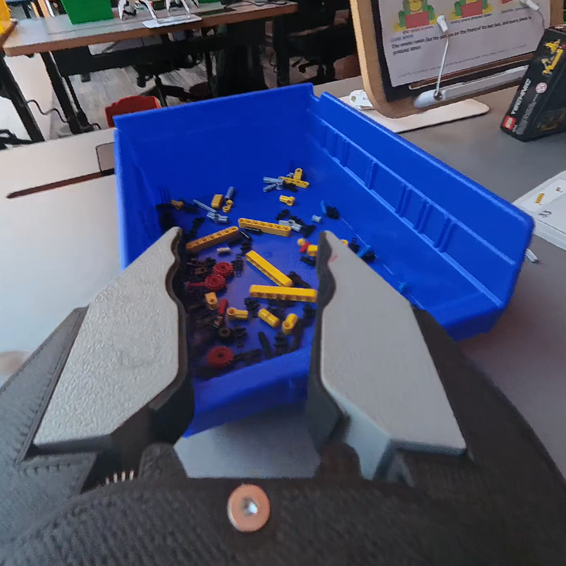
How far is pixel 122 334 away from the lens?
8.2cm

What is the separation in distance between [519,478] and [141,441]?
0.07m

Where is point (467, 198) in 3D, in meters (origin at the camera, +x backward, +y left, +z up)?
(-0.226, -0.114, 0.054)

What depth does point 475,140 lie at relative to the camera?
492 mm

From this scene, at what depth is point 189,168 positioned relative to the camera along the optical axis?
14.86 inches

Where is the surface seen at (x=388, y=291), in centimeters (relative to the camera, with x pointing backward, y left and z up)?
(-10.1, -2.9, -0.2)

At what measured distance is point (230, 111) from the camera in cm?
35.7

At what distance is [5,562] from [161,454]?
0.02 meters

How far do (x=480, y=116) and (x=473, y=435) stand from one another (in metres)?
0.62

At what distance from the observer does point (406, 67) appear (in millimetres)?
406

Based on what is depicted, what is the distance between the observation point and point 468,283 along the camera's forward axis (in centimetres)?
23.6

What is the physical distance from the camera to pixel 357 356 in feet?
0.27

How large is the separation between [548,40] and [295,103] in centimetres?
30.8

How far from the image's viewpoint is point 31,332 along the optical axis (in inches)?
10.56

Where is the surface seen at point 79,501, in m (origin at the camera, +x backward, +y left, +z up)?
(-0.050, 0.030, -0.031)

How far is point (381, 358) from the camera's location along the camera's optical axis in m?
0.08

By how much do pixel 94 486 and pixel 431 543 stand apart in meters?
0.05
